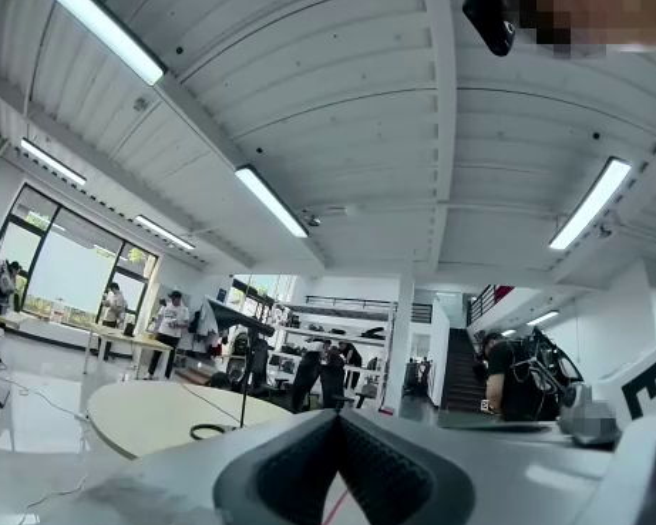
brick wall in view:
no
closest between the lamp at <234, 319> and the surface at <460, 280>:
the lamp at <234, 319>
